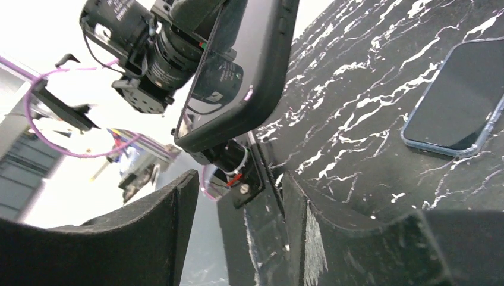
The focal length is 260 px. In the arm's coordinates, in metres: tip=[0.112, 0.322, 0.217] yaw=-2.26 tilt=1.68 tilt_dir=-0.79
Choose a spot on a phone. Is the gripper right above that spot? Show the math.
Phone: at (449, 126)
Where the gripper would land: (238, 176)
Offset right in the image: about 0.127 m
Offset up in the image: about 0.114 m
Image right, in the arm's axes = (cos(yaw), sin(yaw)) = (cos(-2.26), sin(-2.26)) = (-0.636, -0.772)
Image up, in the arm's axes = (-sin(yaw), cos(yaw)) = (0.772, -0.636)
Move = offset right * image right + offset up * image up = 0.127 * (-0.636, -0.772) + 0.114 * (0.772, -0.636) = (0.007, -0.171) m
Goal = tip + move = (0.112, 0.322) + (0.007, -0.171) = (0.119, 0.151) m
Length of the move = sqrt(0.007^2 + (-0.171)^2) = 0.171 m
Lined up (within 0.02 m)? 0.171 >= 0.02, so no
